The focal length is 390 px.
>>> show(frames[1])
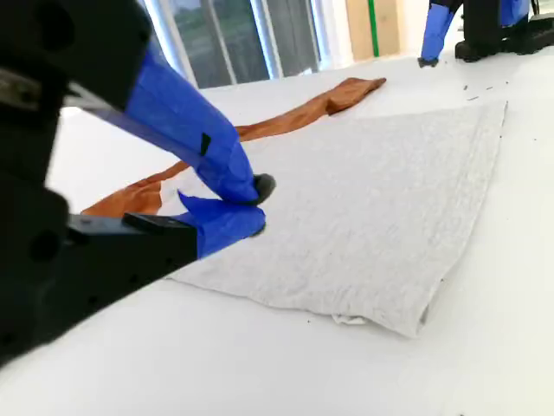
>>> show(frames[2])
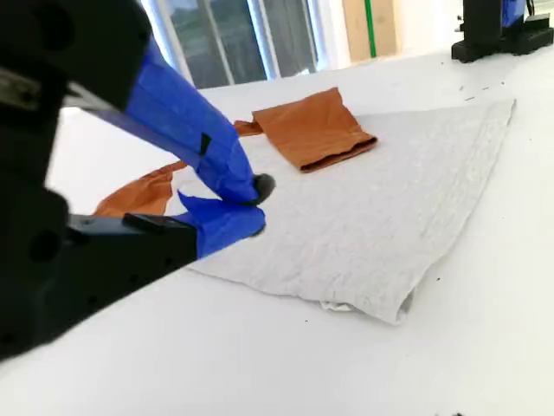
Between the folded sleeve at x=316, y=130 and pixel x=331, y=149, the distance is 7 cm.
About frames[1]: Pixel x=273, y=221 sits 30 cm from the camera.
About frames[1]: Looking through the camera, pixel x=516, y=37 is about 47 cm away.
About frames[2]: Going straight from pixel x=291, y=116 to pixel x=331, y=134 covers 7 cm.
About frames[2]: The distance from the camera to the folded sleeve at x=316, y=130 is 44 cm.
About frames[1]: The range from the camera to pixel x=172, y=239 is 9 cm.
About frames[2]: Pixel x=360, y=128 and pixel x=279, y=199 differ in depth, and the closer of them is pixel x=279, y=199.
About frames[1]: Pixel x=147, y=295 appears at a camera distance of 27 cm.
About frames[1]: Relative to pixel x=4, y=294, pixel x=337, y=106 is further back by 42 cm.
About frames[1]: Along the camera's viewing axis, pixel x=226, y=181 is 11 cm out.
